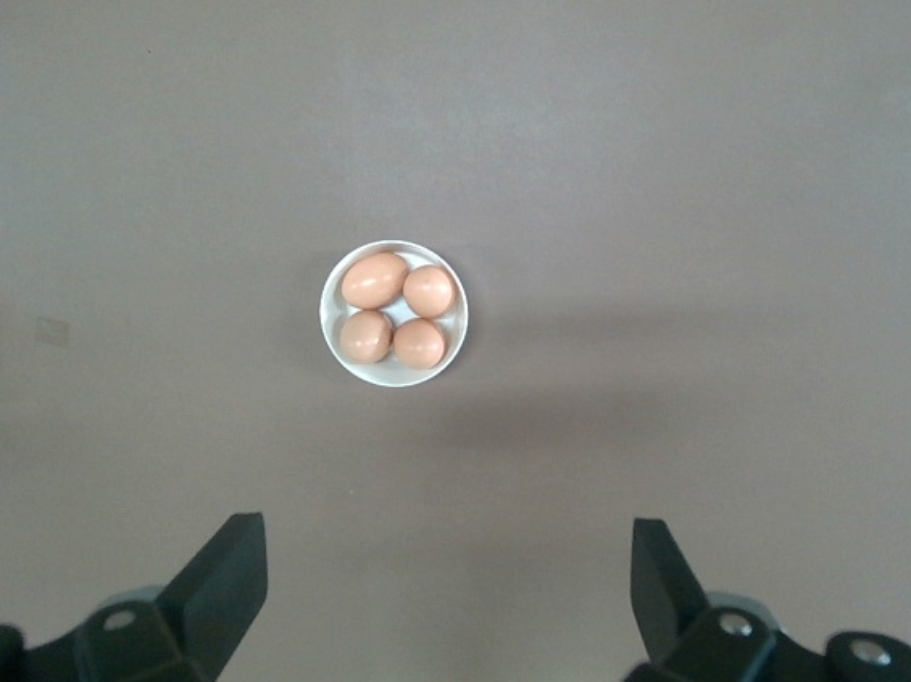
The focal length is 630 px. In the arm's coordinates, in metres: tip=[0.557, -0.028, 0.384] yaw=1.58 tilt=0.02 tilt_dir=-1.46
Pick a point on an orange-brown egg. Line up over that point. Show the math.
Orange-brown egg: at (365, 339)
Going straight down, the gripper lands at: (488, 322)
Offset right in the image ≈ -0.098 m
Offset up in the image ≈ -0.005 m
Image right, in the arm's axes = (cos(yaw), sin(yaw)) = (cos(1.58), sin(1.58)) = (-0.009, 1.000)
Image up, in the arm's axes = (-sin(yaw), cos(yaw)) = (-1.000, -0.009)
Move = offset right × image right + offset up × image up = -0.098 × (-0.009, 1.000) + (-0.005) × (-1.000, -0.009) = (0.006, -0.098) m
Goal = tip + move = (0.557, -0.028) + (0.006, -0.098) = (0.563, -0.126) m
Length of the move = √(0.006² + (-0.098)²) = 0.098 m
Lined up already (within 0.02 m)? 0.098 ≥ 0.02, so no
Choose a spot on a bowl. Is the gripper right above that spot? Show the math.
Bowl: at (389, 371)
Going straight down, the gripper lands at: (488, 322)
Offset right in the image ≈ -0.081 m
Offset up in the image ≈ -0.034 m
Image right, in the arm's axes = (cos(yaw), sin(yaw)) = (cos(1.58), sin(1.58)) = (-0.009, 1.000)
Image up, in the arm's axes = (-sin(yaw), cos(yaw)) = (-1.000, -0.009)
Move = offset right × image right + offset up × image up = -0.081 × (-0.009, 1.000) + (-0.034) × (-1.000, -0.009) = (0.035, -0.081) m
Goal = tip + move = (0.557, -0.028) + (0.035, -0.081) = (0.592, -0.109) m
Length of the move = √(0.035² + (-0.081)²) = 0.088 m
Lined up (within 0.02 m)? 0.088 ≥ 0.02, so no
